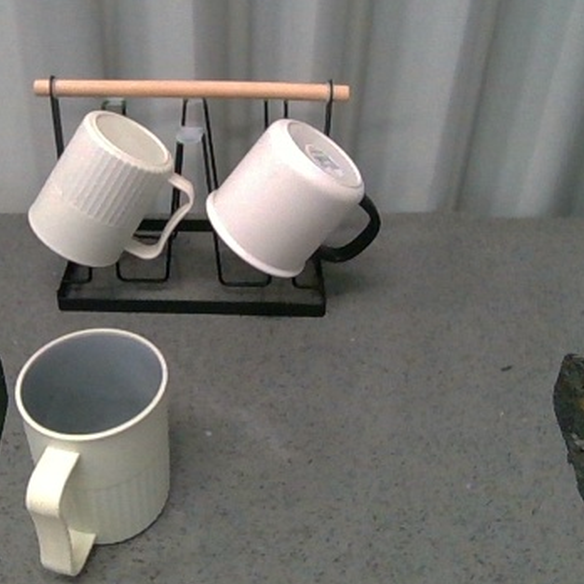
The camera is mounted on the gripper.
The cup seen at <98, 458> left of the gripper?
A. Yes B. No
A.
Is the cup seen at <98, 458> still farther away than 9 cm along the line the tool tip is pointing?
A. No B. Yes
B.
